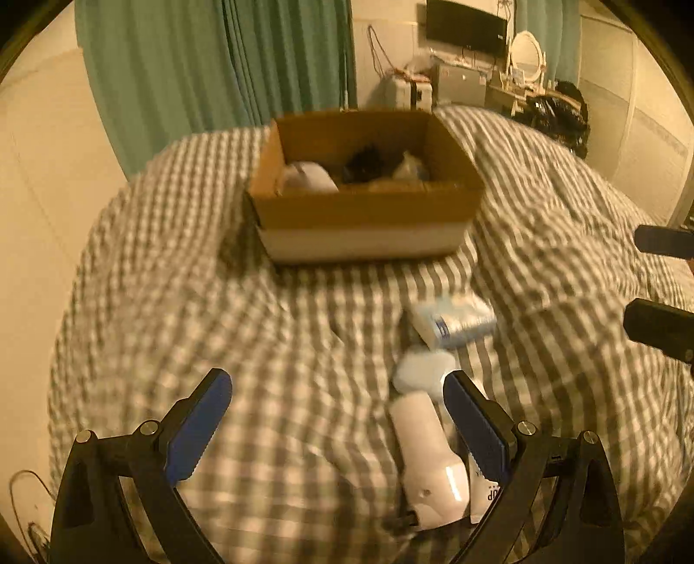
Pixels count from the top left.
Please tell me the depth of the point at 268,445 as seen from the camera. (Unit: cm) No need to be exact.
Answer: 13
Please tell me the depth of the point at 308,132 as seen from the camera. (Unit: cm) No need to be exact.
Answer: 31
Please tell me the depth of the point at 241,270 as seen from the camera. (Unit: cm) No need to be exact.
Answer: 26
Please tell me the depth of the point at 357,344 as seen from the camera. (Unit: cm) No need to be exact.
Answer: 23
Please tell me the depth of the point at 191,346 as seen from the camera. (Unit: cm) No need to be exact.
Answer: 16
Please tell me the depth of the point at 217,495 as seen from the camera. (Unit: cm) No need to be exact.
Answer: 10
